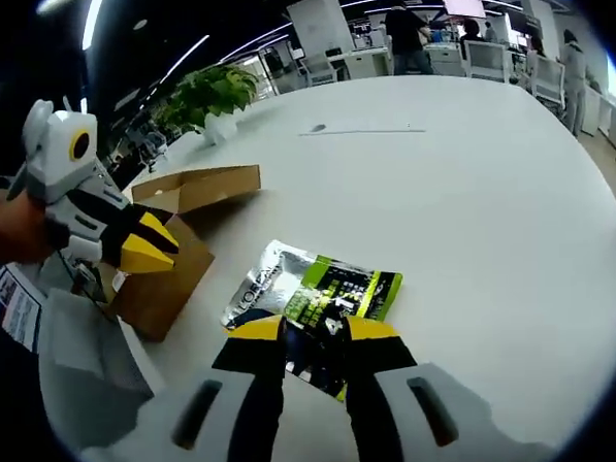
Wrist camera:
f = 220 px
Operator: Give the 3D distance separating the green plant seen at (x=212, y=90) and point (x=419, y=218).
(A) 8.5 cm
(B) 35.8 cm
(C) 17.4 cm
(D) 73.6 cm
Robot: (D)
Operator: How far does the camera sit from the green plant seen at (x=212, y=90)?
(A) 57.2 cm
(B) 86.2 cm
Robot: (A)
Operator: How far is point (x=248, y=50) from me, looking through this camera?
(A) 2123.4 cm
(B) 449.7 cm
(C) 754.4 cm
(D) 1265.7 cm
Robot: (B)
